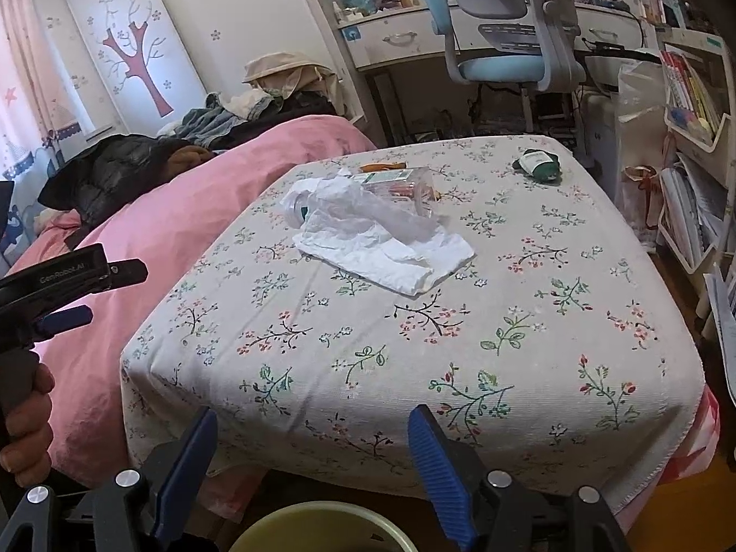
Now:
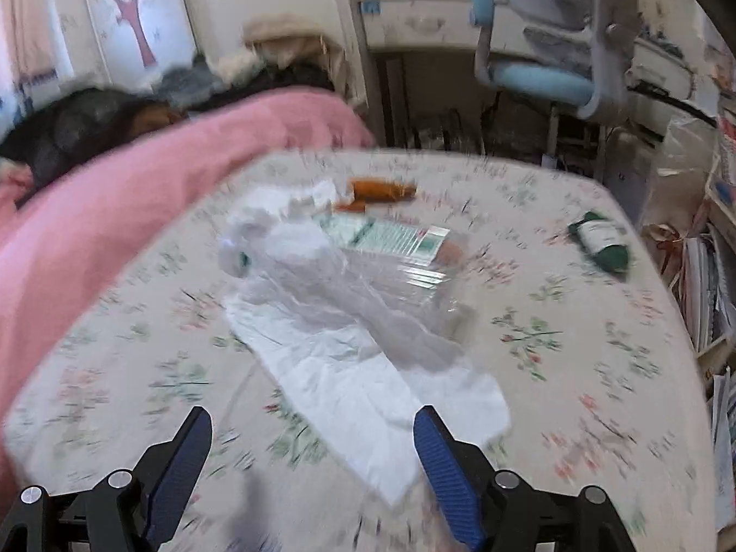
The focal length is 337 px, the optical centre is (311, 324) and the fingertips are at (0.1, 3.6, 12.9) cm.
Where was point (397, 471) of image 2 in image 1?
[412, 277]
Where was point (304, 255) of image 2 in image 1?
[340, 192]
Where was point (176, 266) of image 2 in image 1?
[247, 237]
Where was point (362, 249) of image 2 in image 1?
[371, 182]
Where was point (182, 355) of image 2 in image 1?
[269, 272]
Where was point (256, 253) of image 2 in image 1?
[311, 201]
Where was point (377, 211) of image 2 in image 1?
[379, 171]
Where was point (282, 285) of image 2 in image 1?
[329, 213]
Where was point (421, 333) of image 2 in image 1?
[411, 217]
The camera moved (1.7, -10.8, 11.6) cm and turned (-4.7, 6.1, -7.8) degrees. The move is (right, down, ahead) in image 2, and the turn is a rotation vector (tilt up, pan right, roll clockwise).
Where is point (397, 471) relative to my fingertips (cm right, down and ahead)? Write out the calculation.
In image 1: (412, 277)
Lens distortion: too large to triangulate
Depth ≈ 13.6 cm
Right of the camera ≈ 3.8 cm
Down from the camera ≈ 6.5 cm
Offset = (right, down, depth) - fingertips = (3.8, 6.5, 13.6) - (0.1, 3.6, 12.9) = (3.7, 2.9, 0.7) cm
Between the fingers? no
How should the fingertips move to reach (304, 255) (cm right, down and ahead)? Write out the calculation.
In image 1: (340, 192)
Lens distortion: too large to triangulate
Depth ≈ 16.0 cm
Right of the camera = (x - centre x) * depth / focal length = (304 - 311) * 16.0 / 337 = -0.3 cm
Down from the camera = (y - centre y) * depth / focal length = (255 - 324) * 16.0 / 337 = -3.3 cm
Offset = (right, down, depth) - fingertips = (-0.3, -3.3, 16.0) - (0.1, 3.6, 12.9) = (-0.4, -6.9, 3.1) cm
Between the fingers? no
